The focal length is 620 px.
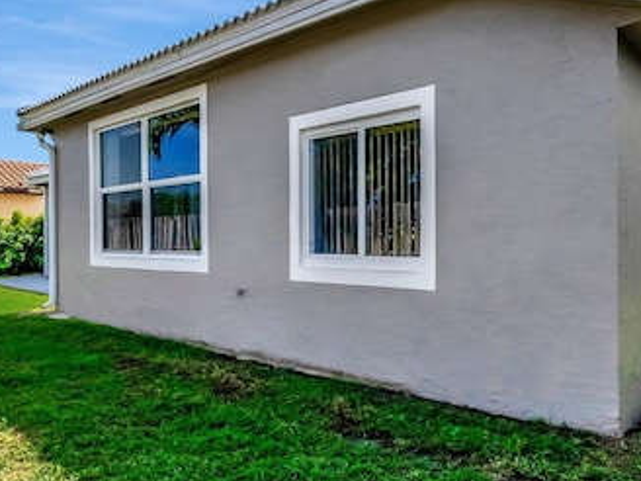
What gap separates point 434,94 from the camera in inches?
207

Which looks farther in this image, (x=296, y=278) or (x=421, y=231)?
(x=296, y=278)

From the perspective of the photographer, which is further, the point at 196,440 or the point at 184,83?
the point at 184,83

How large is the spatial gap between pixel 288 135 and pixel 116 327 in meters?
4.64

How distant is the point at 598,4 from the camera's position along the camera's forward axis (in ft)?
14.4

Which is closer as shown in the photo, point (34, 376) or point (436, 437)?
point (436, 437)

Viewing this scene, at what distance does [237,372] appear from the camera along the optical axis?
647 centimetres

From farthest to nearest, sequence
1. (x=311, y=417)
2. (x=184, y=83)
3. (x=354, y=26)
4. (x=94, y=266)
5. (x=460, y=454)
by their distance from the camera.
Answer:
(x=94, y=266) > (x=184, y=83) > (x=354, y=26) > (x=311, y=417) > (x=460, y=454)

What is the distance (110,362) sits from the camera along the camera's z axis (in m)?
7.03

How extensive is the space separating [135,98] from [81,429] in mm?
5312

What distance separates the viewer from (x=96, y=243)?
9893 millimetres

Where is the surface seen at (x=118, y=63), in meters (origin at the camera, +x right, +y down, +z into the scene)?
(-2.69, -2.36, 8.34)

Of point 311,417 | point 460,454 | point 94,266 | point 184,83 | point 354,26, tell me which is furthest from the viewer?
point 94,266

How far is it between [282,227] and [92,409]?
257 cm

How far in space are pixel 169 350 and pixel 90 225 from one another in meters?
3.34

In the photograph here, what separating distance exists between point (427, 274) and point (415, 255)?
0.24 m

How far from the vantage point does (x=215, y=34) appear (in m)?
6.81

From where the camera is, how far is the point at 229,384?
19.7 feet

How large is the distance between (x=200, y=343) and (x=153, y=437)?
332cm

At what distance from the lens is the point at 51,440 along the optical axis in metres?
4.48

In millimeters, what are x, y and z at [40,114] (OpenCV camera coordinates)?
(-4584, -2060, 10252)

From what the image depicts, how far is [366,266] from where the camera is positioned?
586cm

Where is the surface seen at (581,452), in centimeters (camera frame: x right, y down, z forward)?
(174, 141, 411)
